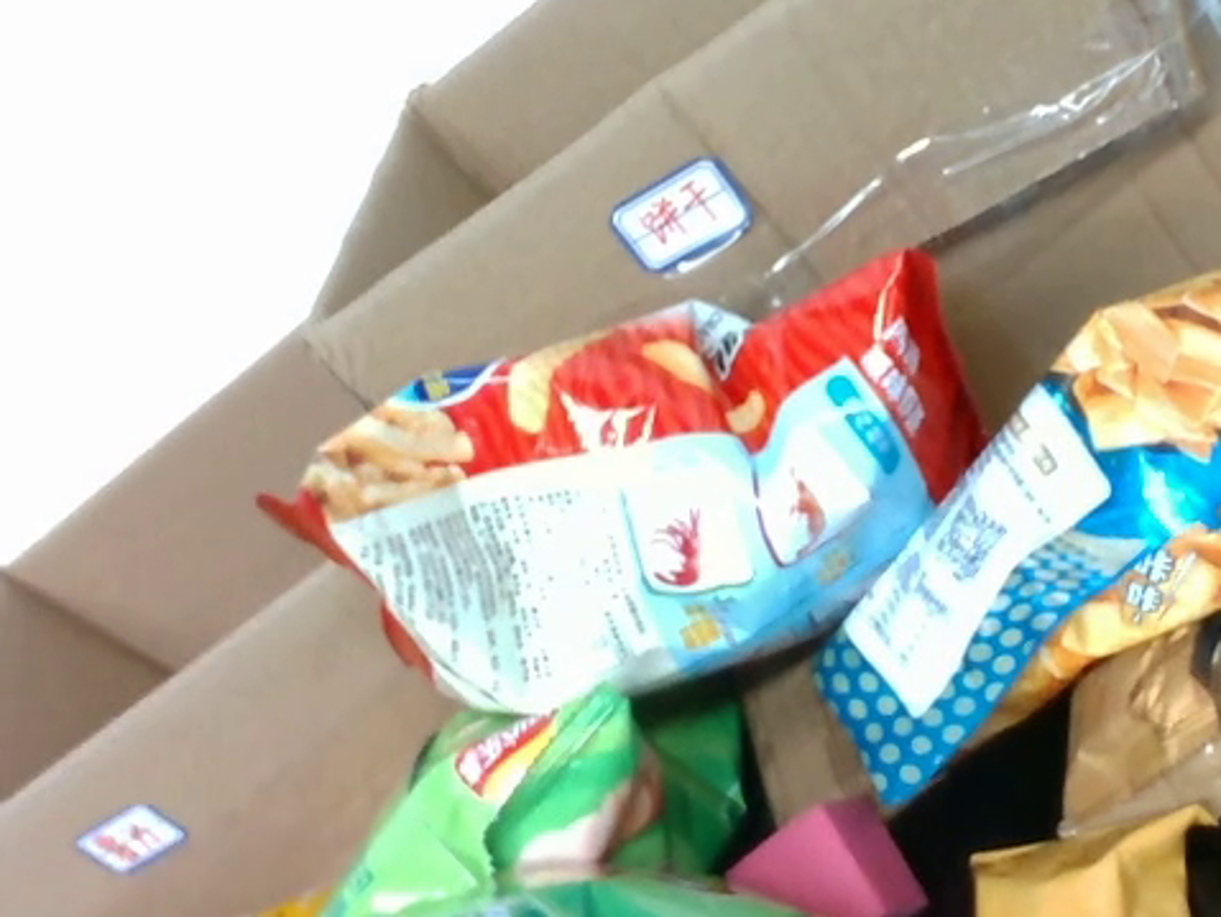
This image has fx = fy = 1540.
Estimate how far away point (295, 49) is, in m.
0.624
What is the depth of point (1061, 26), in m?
0.393
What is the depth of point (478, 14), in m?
0.621
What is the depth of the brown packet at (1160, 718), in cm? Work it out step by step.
Physical size ≈ 4.2 cm
Endpoints: (1149, 643), (1174, 809)
Apparent size = √((1174 - 1149)² + (809 - 643)²) = 168 px
Depth = focal length × physical size / apparent size = 1540 × 4.2 / 168 = 38.5 cm
